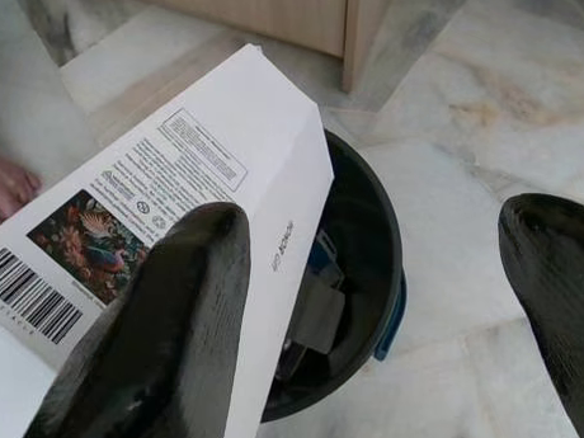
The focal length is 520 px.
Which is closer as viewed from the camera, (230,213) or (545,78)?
(230,213)

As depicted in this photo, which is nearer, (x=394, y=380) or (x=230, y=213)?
(x=230, y=213)

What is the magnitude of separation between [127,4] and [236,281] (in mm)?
907

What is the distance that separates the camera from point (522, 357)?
65.4 cm

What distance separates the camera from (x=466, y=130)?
0.754 meters

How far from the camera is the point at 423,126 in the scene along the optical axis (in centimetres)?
76.1

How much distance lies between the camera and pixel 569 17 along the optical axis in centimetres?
79.3

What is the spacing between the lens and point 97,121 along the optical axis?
32.90 inches

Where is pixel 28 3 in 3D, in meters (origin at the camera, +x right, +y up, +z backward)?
(-0.441, 0.363, -0.895)

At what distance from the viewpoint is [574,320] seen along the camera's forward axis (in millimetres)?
73

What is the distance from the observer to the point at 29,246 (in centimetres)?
14.7

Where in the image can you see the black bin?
[361, 276]

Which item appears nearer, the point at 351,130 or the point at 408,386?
the point at 408,386

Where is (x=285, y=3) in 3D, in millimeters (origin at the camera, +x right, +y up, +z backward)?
(-9, 290, -692)

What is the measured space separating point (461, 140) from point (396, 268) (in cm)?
39.3

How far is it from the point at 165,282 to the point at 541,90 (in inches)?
32.45

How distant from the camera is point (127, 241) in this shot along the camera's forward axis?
169 millimetres

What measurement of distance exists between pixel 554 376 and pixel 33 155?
880 millimetres
